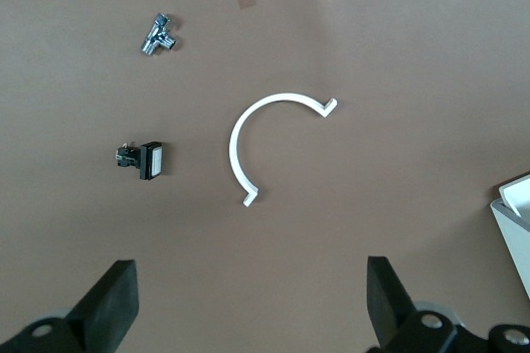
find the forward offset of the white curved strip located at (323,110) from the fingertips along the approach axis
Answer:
39.0 cm
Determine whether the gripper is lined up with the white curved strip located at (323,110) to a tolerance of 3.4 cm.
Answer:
no
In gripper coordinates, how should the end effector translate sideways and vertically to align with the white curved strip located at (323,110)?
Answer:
7.2 cm right and 4.1 cm up
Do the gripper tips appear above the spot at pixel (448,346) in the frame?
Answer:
yes
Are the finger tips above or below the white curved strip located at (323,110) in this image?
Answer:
below
